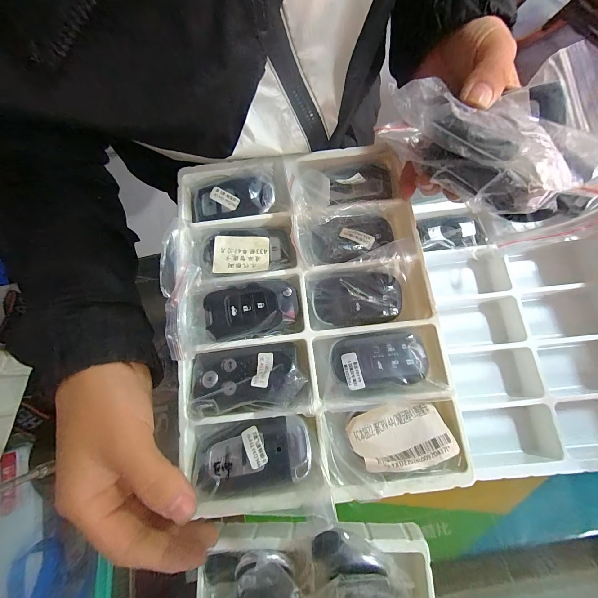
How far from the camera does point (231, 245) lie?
20.8 centimetres

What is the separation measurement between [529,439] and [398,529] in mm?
133

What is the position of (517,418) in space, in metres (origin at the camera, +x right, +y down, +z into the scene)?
(0.190, 0.104, 0.246)

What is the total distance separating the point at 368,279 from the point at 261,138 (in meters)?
0.12

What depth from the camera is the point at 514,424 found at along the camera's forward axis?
0.799ft

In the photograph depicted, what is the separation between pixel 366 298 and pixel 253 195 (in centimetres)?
11.4

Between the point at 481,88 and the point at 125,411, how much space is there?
9.77 inches

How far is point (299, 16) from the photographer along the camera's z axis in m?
0.16

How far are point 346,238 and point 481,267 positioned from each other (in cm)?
16.2

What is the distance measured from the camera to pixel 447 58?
6.97 inches

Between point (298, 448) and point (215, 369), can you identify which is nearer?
point (298, 448)

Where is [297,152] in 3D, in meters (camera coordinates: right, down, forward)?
(-0.001, -0.113, 0.219)

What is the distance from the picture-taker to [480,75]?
0.477 ft

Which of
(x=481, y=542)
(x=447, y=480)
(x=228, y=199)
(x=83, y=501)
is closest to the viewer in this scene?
(x=83, y=501)

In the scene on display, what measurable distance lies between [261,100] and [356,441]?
22.6 cm

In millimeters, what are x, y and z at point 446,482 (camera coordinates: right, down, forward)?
(85, 106, 164)

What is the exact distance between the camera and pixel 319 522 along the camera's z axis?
149mm

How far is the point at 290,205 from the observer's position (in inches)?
8.24

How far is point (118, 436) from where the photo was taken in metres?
0.14

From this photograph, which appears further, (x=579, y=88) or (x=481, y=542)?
(x=481, y=542)

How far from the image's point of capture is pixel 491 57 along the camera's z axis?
15.0cm

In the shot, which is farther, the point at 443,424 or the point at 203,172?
the point at 203,172

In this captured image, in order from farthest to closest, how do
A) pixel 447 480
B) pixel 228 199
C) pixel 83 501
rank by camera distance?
1. pixel 228 199
2. pixel 447 480
3. pixel 83 501
